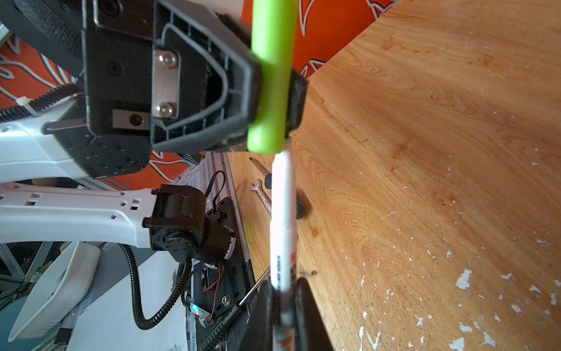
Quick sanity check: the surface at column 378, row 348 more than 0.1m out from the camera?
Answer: Yep.
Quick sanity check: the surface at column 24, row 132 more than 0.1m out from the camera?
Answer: Yep.
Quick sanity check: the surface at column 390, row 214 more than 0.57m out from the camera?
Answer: Nope.
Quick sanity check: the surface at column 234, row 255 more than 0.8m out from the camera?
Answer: Nope.
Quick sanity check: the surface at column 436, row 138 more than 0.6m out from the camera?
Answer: Nope.
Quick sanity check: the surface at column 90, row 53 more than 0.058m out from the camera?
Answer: Yep.
